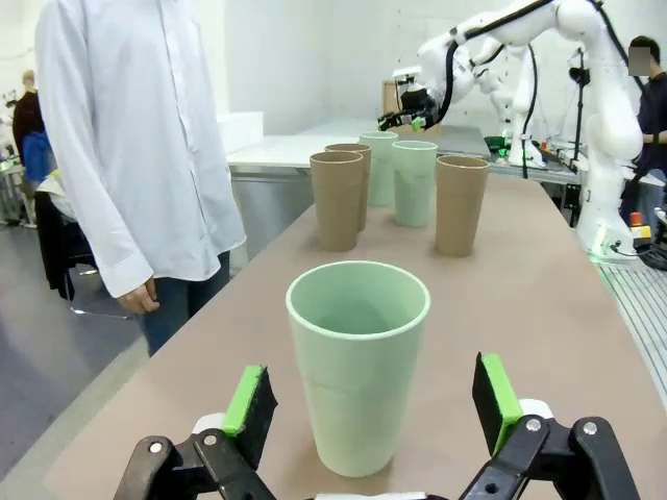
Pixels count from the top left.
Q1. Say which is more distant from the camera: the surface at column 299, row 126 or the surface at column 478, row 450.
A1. The farther one is the surface at column 299, row 126.

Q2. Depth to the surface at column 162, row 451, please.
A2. Its depth is about 3.1 inches.

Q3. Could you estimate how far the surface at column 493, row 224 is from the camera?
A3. Close to 29.4 inches.

